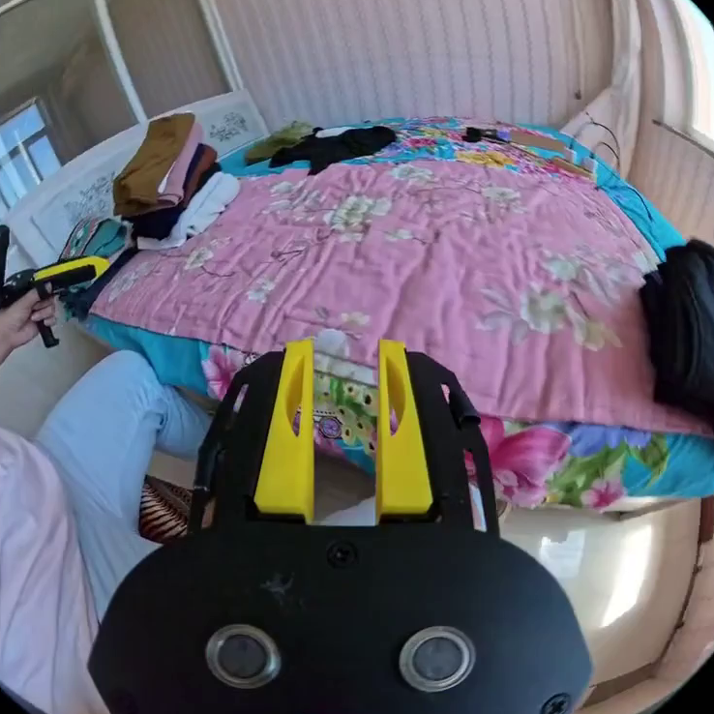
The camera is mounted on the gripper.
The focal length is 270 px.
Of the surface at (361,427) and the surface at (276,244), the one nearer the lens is the surface at (361,427).
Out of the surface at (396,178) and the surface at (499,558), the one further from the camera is the surface at (396,178).
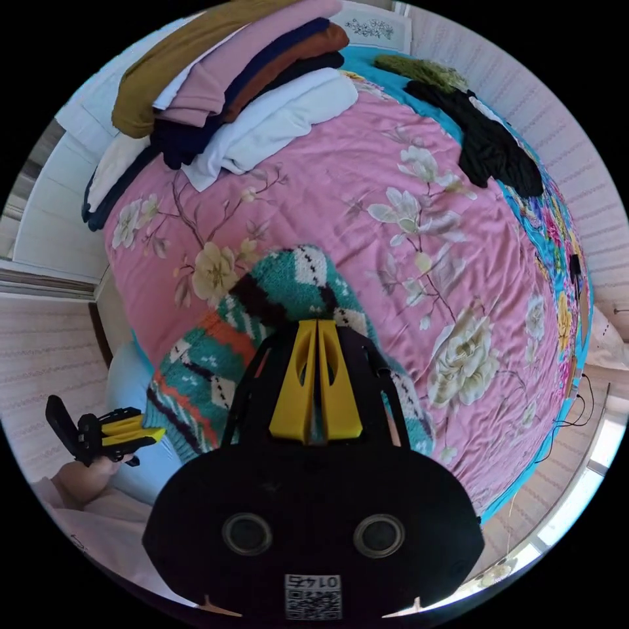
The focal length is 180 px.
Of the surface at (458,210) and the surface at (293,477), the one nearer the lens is the surface at (293,477).
